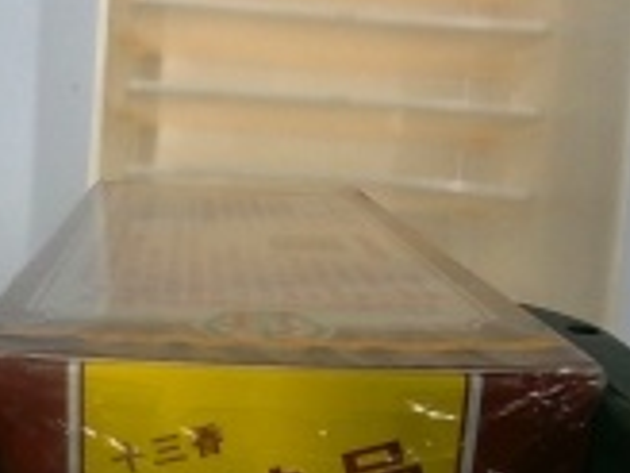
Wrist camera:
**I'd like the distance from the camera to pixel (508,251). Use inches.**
It's roughly 10.8in from the lens.

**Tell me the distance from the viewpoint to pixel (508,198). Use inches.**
I'd estimate 10.8in.

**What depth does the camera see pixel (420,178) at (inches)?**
That's 11.1in.

